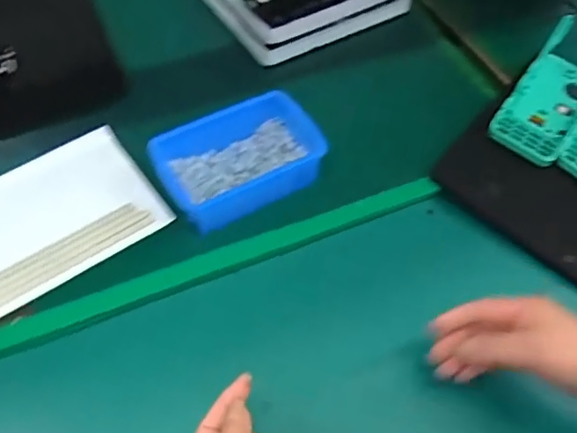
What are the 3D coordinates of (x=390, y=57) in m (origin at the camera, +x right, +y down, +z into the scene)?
(0.128, -0.200, 0.652)

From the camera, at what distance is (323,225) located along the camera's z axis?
518mm

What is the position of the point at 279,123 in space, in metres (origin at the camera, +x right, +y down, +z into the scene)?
(-0.009, -0.096, 0.543)

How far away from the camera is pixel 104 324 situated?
49.2cm

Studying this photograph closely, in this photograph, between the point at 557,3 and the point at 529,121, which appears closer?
the point at 529,121

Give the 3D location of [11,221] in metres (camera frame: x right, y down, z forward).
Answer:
(-0.262, 0.005, 0.510)

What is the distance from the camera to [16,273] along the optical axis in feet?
1.593

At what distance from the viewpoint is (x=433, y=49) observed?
0.654 metres

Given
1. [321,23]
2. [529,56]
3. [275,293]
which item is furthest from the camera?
[529,56]

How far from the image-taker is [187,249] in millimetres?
511

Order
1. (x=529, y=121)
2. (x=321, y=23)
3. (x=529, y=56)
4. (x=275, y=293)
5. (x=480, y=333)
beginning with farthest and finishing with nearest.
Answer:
(x=529, y=56) → (x=321, y=23) → (x=529, y=121) → (x=275, y=293) → (x=480, y=333)

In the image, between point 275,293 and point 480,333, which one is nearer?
point 480,333

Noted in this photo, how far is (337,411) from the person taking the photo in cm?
49.4

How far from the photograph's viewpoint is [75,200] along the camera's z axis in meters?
0.529

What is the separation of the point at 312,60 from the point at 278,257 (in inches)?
10.51

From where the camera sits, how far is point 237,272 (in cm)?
50.5

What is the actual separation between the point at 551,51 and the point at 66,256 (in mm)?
570

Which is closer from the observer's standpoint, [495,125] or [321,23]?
[495,125]

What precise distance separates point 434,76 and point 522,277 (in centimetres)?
28.3

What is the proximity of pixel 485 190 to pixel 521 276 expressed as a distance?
96 mm

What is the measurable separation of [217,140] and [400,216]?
20.2 cm

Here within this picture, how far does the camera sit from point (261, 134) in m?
0.547

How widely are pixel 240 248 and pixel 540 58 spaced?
410 millimetres
